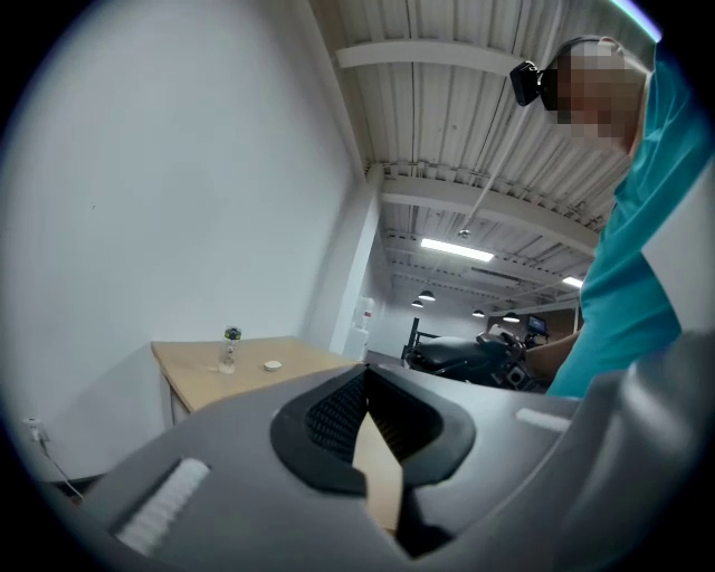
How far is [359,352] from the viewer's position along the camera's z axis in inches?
82.15

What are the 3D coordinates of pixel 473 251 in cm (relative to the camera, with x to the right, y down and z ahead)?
(165.1, -46.2, 217.5)

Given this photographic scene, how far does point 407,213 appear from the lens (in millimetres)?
2711

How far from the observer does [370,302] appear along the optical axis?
2252 millimetres

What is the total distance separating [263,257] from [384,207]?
7.771 feet

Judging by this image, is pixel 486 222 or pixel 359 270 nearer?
pixel 359 270

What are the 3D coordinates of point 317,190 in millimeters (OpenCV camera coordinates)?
(-322, -721, 1192)

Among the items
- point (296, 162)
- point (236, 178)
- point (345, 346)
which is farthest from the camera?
point (345, 346)

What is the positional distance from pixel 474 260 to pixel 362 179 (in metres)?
3.007

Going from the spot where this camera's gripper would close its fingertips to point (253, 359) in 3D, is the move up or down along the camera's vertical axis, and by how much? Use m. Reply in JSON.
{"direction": "down", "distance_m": 0.292}

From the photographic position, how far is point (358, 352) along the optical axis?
82.11 inches

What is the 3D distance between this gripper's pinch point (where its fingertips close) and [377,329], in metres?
4.648

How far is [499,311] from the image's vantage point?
4.216 meters

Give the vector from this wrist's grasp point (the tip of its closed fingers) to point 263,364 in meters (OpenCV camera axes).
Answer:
(-0.433, 0.305, 0.536)

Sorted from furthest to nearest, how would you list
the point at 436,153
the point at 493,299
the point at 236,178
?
the point at 493,299 → the point at 436,153 → the point at 236,178

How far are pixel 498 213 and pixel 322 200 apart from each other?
6.307 feet

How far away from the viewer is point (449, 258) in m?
3.532

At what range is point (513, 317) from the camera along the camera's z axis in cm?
384.2

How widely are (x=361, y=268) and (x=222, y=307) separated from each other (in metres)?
1.436

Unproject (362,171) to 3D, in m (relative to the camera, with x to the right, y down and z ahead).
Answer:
(0.031, -1.195, 1.607)

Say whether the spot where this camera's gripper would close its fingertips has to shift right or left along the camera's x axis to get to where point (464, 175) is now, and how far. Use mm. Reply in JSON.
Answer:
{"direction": "right", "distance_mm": 1218}

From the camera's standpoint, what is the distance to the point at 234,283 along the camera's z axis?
0.730 m

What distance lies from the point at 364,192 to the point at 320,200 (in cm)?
73.1

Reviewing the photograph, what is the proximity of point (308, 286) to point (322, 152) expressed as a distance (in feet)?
3.566

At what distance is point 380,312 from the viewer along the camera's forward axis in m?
4.557

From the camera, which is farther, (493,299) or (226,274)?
(493,299)

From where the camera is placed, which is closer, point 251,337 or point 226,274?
point 226,274
